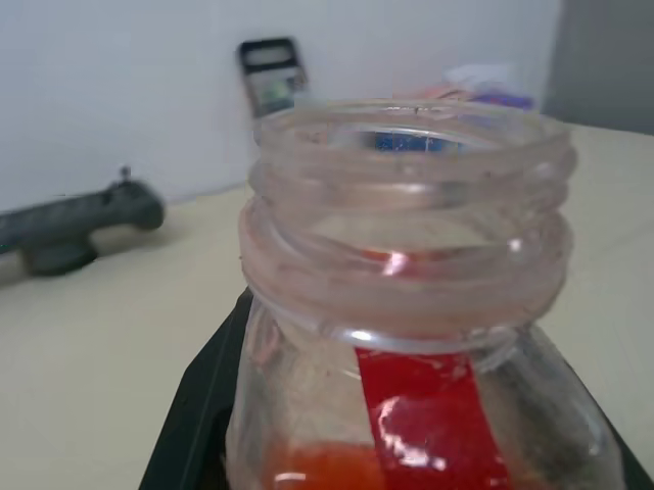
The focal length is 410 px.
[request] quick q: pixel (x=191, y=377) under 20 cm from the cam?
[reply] yes
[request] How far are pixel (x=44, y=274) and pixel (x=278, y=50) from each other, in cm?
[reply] 38.5 cm
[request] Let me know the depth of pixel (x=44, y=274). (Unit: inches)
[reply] 15.6 in
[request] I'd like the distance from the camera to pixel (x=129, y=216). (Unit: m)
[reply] 0.400 m
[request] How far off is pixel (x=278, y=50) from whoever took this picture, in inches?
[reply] 21.0 in
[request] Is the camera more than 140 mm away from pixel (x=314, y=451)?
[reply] no
